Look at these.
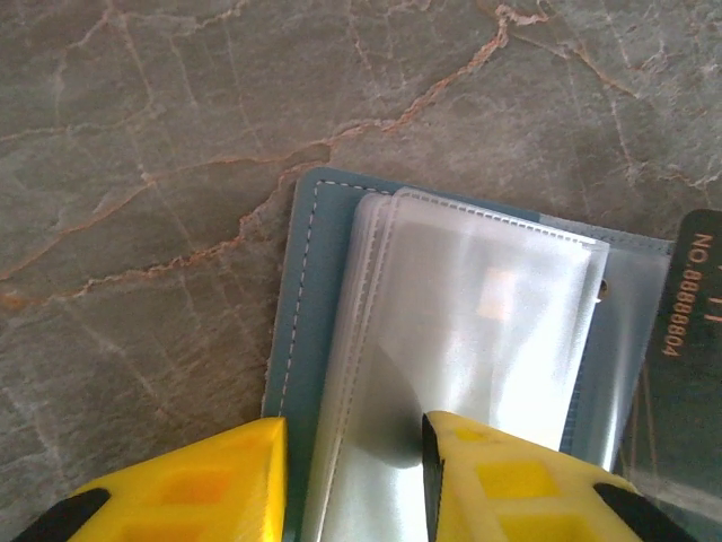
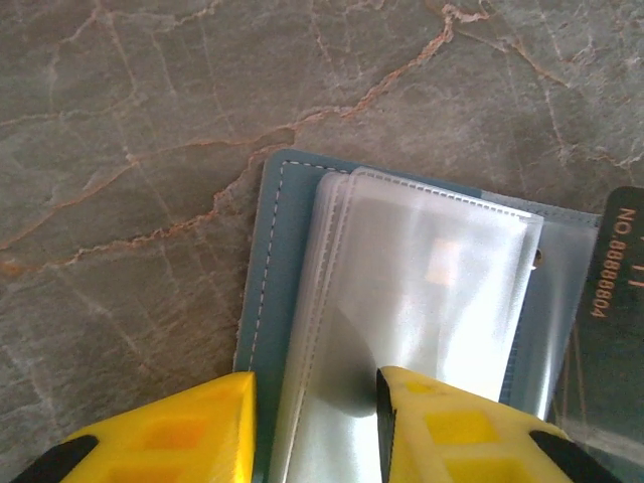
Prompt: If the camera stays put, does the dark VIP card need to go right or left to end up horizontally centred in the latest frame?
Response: left

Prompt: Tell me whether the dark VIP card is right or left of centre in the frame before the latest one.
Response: right

